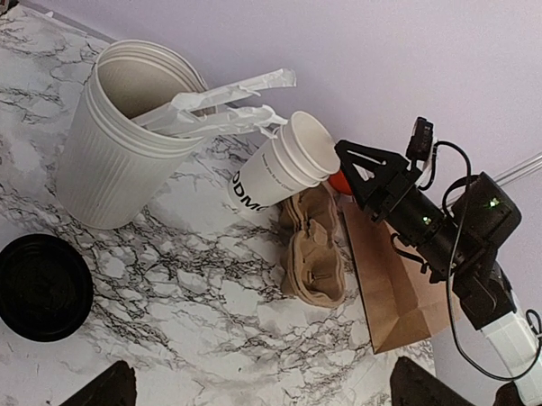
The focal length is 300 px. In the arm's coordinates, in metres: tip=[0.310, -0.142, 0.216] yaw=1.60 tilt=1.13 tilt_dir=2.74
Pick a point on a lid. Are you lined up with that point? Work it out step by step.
Lid: pixel (42, 290)
Going straight down, the gripper lands at: (110, 373)
Error right in the image: about -0.074 m
Error up in the image: about 0.057 m
Image right, in the arm's axes = (cos(yaw), sin(yaw)) = (cos(1.60), sin(1.60)) = (-0.029, 1.000)
Image up, in the arm's axes = (-sin(yaw), cos(yaw)) = (-1.000, -0.029)
Move = error right * image right + error up * image up = -0.074 * (-0.029, 1.000) + 0.057 * (-1.000, -0.029) = (-0.055, -0.076) m
New position = tip + move = (0.310, -0.142) + (-0.055, -0.076) = (0.255, -0.218) m
Length of the move = sqrt((-0.055)^2 + (-0.076)^2) = 0.094 m
Lined up (within 0.02 m)? 0.094 >= 0.02, so no
